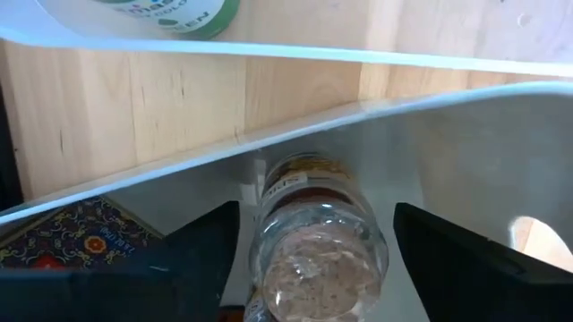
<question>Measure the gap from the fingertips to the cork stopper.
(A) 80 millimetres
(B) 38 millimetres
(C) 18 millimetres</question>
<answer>B</answer>
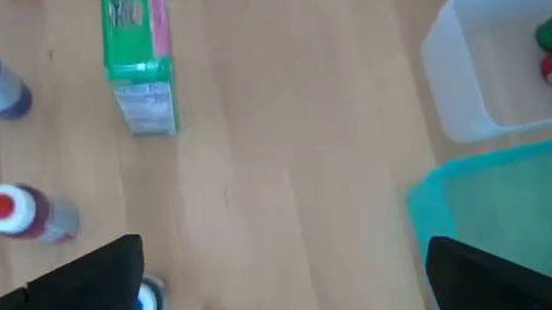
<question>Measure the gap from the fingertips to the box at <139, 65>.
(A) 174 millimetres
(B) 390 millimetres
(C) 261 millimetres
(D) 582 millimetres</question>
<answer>A</answer>
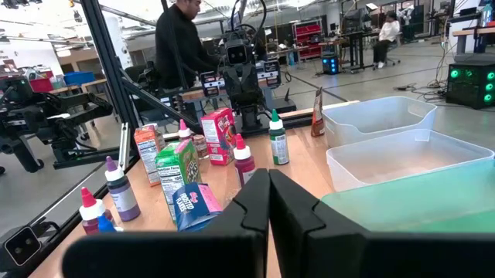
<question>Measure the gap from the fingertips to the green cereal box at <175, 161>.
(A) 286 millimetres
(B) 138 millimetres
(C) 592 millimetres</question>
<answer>A</answer>
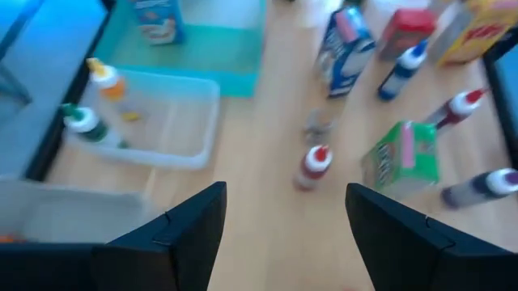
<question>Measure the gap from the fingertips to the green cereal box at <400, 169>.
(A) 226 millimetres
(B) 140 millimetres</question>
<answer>A</answer>
